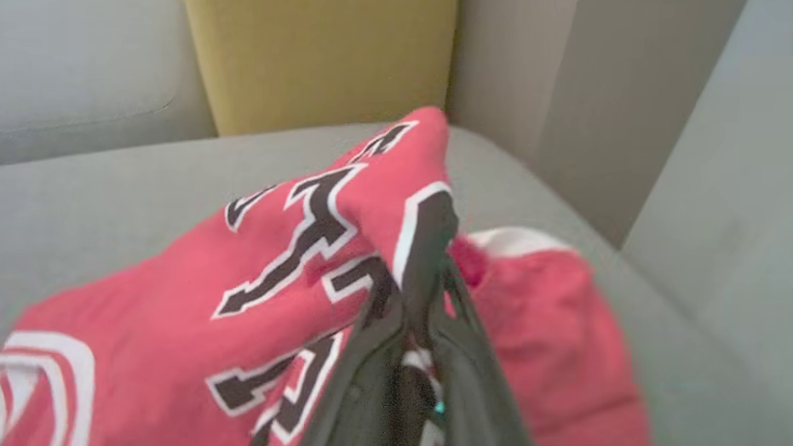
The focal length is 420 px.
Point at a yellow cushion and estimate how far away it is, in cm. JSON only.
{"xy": [318, 3], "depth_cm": 43.2}
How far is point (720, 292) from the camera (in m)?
0.523
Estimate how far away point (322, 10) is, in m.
0.438
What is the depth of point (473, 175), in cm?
40.3
